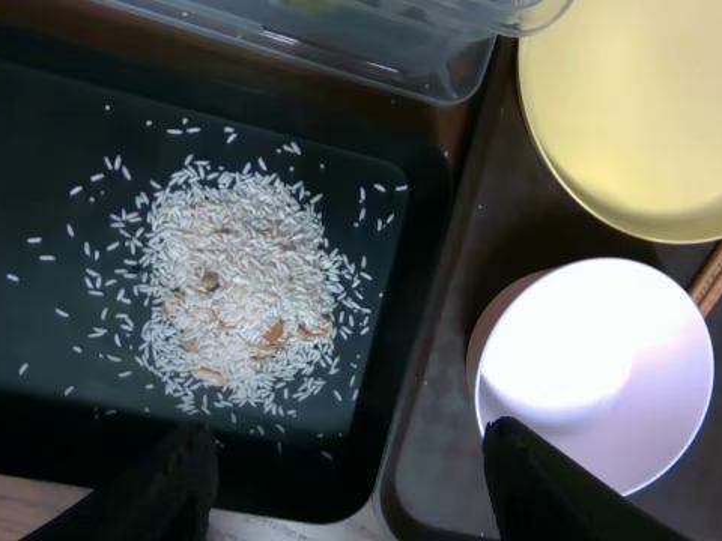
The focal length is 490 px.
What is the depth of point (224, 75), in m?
0.23
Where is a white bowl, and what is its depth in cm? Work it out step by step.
Position in the image: (591, 353)
Opposite edges: (483, 315), (706, 410)
Size in pixels = √((706 − 483)² + (410 − 315)²) = 242 px
Physical size ≈ 12.4 cm
Distance = focal length × physical size ÷ size in pixels = 490 × 12.4 ÷ 242 = 25.1 cm
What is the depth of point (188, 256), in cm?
24.1
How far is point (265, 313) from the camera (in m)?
0.24
